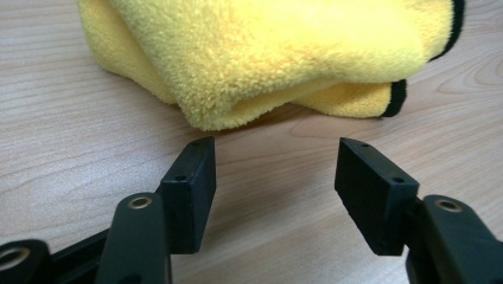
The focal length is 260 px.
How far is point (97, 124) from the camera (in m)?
0.124
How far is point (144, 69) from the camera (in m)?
0.122
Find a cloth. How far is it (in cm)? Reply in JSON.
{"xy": [279, 53], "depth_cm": 8.6}
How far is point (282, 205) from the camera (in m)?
0.123
